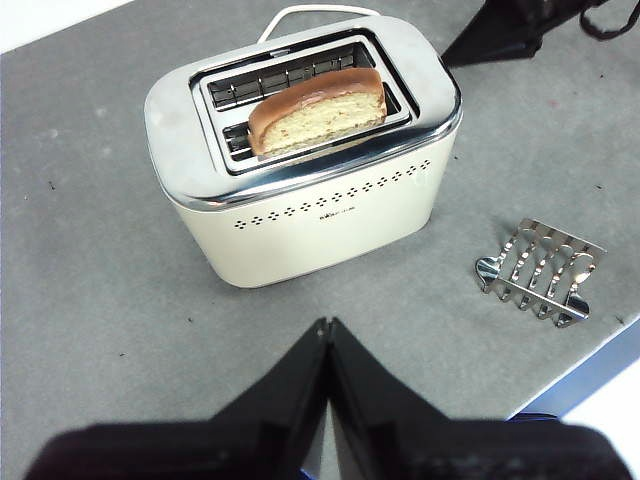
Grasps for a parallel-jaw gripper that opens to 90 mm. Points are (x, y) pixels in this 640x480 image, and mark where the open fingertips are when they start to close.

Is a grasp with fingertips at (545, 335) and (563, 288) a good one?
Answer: No

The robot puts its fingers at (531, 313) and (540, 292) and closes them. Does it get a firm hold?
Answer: Yes

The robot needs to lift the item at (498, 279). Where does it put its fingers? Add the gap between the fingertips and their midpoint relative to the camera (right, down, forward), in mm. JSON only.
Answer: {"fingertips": [[531, 314], [539, 292]], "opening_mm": 27, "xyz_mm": [211, 63, 462]}

